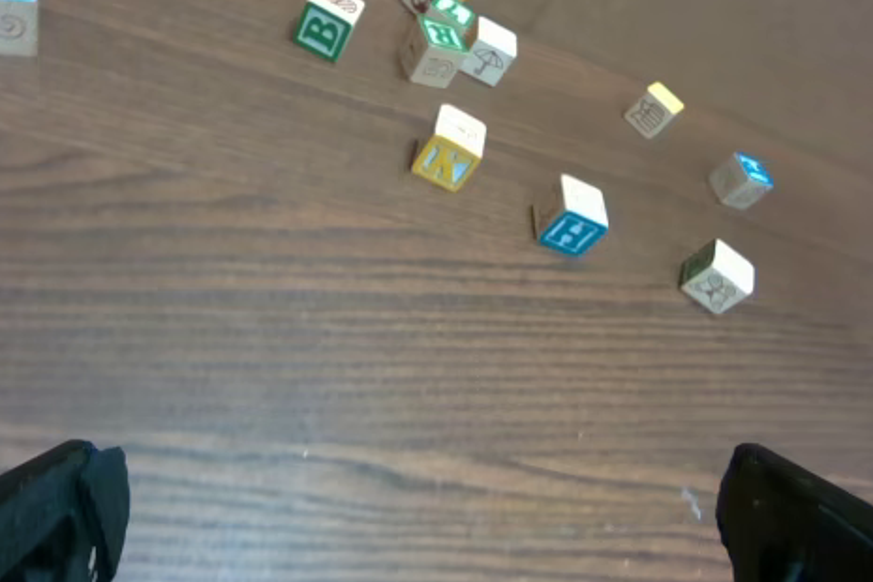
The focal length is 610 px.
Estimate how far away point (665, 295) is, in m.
0.387
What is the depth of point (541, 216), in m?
0.363
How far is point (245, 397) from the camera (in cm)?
22.7
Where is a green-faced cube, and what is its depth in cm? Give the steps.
Location: (333, 10)
Opposite edges: (305, 10), (350, 32)
Size in the image = sqrt((350 - 305)**2 + (32 - 10)**2) = 50 px
True size ~ 2.9 cm
Distance = focal length * true size / size in the image = 610 * 2.9 / 50 = 35.4 cm
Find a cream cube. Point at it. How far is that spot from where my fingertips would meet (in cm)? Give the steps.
Where the fingertips would meet: pixel (394, 479), depth ~ 9.5 cm
Cream cube: pixel (718, 271), depth ~ 37.7 cm
Ahead = object depth - fingertip depth = 37.7 - 9.5 = 28.2 cm
Right of the fingertips ~ 19.8 cm
Down from the fingertips ~ -2.9 cm
Total distance = sqrt(ahead**2 + right**2 + down**2) = sqrt(28.2**2 + 19.8**2 + (-2.9)**2) = 34.6 cm
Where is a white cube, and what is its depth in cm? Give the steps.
Location: (492, 42)
Opposite edges: (475, 77), (501, 27)
Size in the image = sqrt((501 - 475)**2 + (77 - 27)**2) = 56 px
True size ~ 3.9 cm
Distance = focal length * true size / size in the image = 610 * 3.9 / 56 = 42.5 cm
